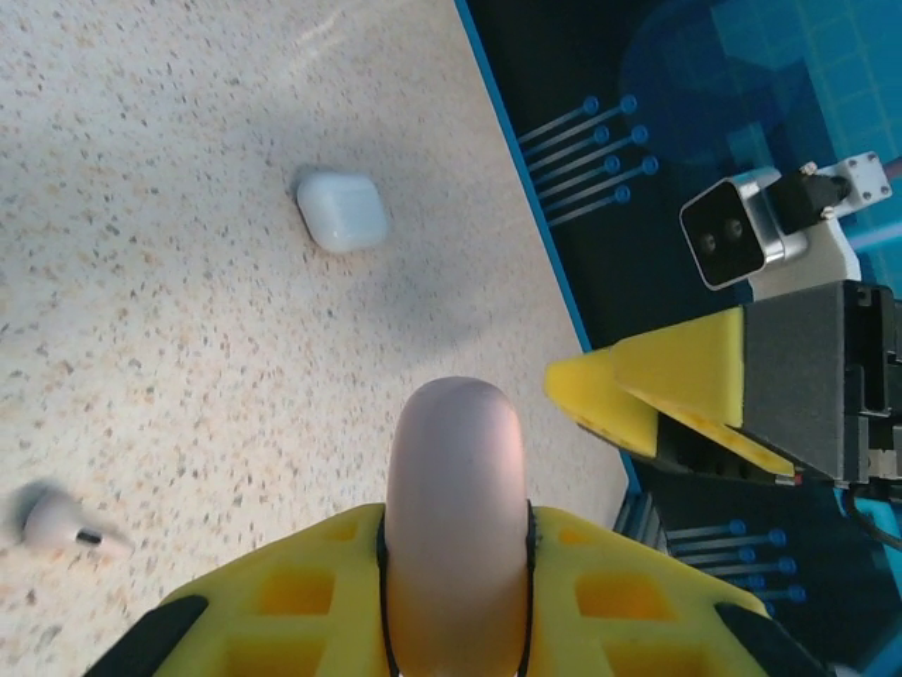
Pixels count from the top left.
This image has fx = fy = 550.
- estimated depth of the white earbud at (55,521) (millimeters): 155
